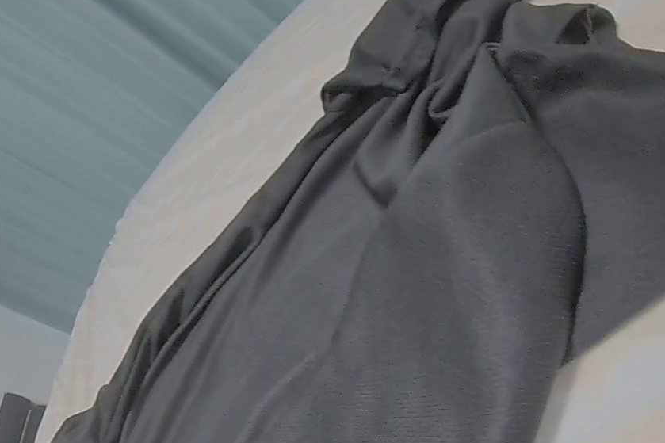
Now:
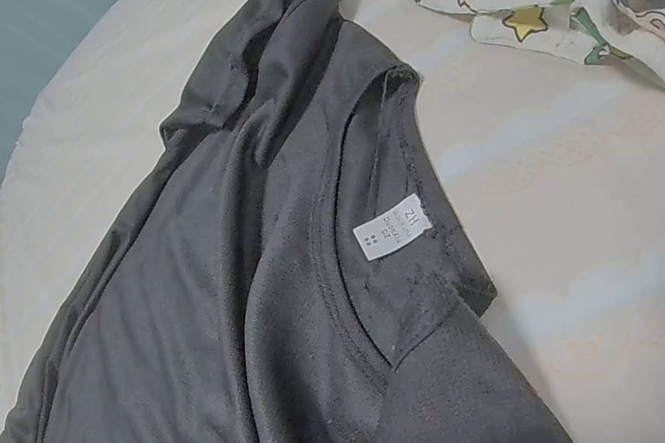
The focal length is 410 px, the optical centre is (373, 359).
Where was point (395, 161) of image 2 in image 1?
[633, 83]
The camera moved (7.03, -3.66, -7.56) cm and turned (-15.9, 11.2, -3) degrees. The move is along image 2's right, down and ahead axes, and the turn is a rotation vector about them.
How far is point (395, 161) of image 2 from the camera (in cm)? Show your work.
Same point in image 1: (633, 83)
Lens distortion: too large to triangulate
Depth by eye ≈ 17.9 cm
